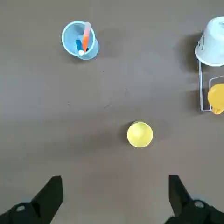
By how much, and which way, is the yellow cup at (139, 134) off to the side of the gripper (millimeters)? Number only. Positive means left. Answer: -45
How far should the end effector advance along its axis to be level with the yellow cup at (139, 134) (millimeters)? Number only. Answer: 384
